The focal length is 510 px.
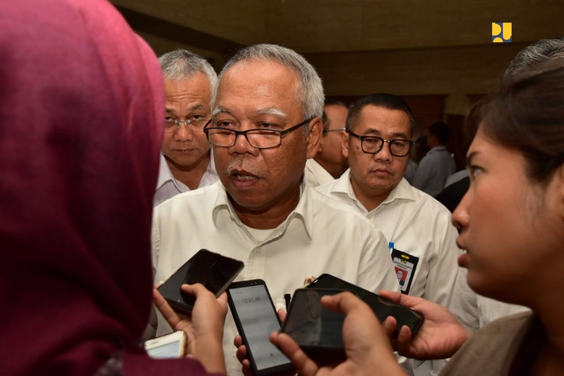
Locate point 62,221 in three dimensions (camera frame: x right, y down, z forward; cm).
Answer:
(-30, 4, 69)

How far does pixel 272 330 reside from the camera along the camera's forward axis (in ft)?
4.88

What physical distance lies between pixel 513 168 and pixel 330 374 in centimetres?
60

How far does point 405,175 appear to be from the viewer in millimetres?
7270

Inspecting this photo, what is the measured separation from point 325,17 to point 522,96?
27.9ft

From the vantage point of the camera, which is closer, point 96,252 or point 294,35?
point 96,252

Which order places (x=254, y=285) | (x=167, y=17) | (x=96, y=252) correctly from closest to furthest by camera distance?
1. (x=96, y=252)
2. (x=254, y=285)
3. (x=167, y=17)

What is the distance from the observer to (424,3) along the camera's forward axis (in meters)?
8.41

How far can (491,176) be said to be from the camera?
3.56 ft

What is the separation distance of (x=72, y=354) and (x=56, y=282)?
4.2 inches

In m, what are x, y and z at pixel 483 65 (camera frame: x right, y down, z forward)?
(3.38, -2.05, 8.53)

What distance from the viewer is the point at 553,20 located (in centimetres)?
779

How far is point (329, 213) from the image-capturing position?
6.70ft

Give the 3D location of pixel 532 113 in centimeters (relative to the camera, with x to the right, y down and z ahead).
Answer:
(51, -15, 104)

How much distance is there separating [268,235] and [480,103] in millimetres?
956

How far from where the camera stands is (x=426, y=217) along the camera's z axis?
2.94 meters

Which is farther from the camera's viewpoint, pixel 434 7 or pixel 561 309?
pixel 434 7

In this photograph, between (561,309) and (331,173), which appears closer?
(561,309)

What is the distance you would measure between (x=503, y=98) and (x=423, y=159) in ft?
20.3

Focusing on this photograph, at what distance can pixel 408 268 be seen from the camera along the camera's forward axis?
8.92ft

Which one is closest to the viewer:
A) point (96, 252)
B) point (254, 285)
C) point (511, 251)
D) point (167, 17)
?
point (96, 252)

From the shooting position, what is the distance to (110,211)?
744 mm

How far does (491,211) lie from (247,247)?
105cm
